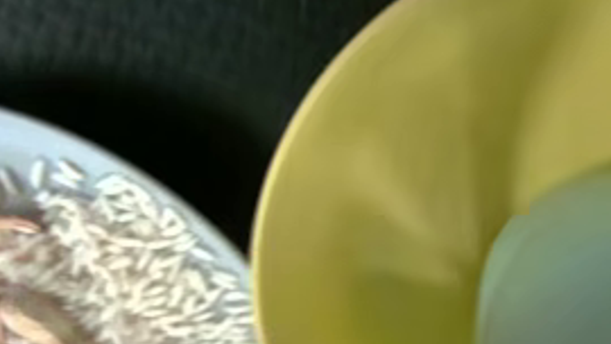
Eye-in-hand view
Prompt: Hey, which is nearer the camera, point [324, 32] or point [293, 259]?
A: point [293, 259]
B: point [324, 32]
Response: A: point [293, 259]

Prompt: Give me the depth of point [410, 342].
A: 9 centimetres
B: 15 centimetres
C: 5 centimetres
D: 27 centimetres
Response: B: 15 centimetres

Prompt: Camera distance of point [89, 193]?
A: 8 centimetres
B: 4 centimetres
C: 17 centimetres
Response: C: 17 centimetres

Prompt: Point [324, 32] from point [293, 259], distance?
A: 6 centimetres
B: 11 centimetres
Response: A: 6 centimetres

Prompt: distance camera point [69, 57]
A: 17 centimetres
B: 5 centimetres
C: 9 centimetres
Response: A: 17 centimetres

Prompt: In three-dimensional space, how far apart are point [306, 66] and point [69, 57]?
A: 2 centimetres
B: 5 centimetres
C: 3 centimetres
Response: B: 5 centimetres

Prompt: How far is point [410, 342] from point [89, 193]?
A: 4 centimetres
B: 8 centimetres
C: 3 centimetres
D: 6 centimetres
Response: B: 8 centimetres

